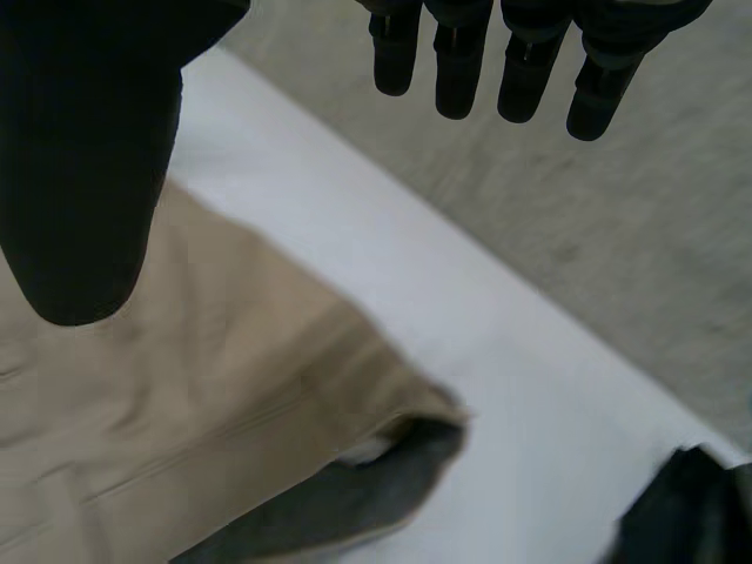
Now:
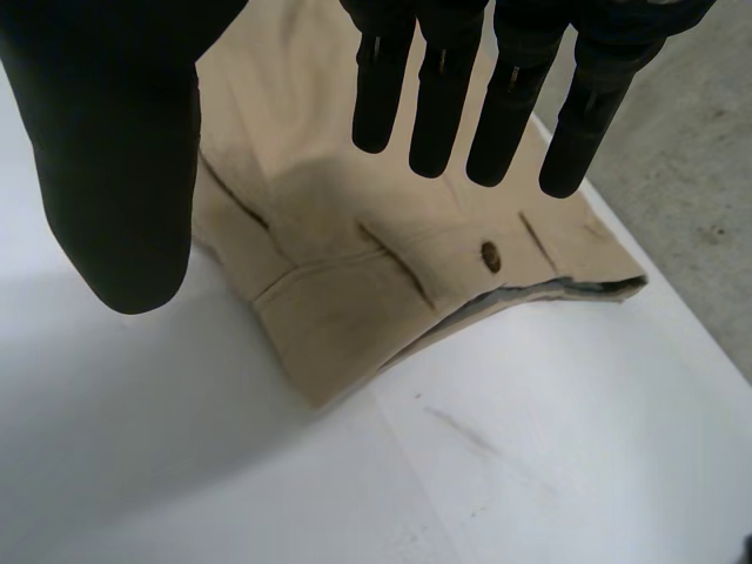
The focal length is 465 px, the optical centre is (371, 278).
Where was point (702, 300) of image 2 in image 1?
[576, 306]
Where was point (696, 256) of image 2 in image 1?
[560, 273]
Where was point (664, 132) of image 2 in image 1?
[505, 180]
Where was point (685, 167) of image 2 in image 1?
[529, 204]
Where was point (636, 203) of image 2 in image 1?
[503, 240]
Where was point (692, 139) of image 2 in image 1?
[526, 182]
